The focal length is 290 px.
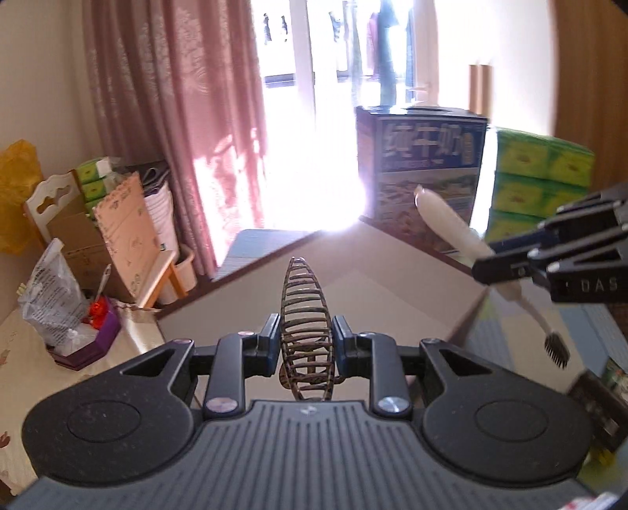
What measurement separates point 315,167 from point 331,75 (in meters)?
0.55

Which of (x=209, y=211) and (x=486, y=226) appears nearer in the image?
(x=486, y=226)

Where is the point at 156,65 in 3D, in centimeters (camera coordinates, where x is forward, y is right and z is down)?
(107.6, -74.5, -89.9)

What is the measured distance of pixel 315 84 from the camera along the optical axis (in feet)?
4.48

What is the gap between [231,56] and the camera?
1.10 m

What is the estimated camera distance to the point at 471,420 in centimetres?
4.8

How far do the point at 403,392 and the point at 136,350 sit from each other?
88.6 cm

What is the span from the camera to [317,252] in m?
0.43

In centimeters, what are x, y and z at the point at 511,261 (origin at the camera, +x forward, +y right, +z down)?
(14.2, 12.0, 0.7)

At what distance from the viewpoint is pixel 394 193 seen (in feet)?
1.49

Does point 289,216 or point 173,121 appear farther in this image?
point 289,216

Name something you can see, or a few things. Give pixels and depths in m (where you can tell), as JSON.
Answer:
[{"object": "blue milk carton", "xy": [424, 168], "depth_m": 0.434}, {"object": "brown tortoiseshell hair clip", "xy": [304, 309]}, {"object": "pink curtain", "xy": [176, 117], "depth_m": 1.236}, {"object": "toothbrush", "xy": [451, 232], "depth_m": 0.178}, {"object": "checked tablecloth", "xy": [580, 334]}]

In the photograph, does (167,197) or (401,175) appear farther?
(167,197)

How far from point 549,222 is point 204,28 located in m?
1.52

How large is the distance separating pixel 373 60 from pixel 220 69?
3.433ft

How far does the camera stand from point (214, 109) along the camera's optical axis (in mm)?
1284

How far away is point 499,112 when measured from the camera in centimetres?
67.8

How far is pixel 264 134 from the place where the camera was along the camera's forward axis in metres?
1.32
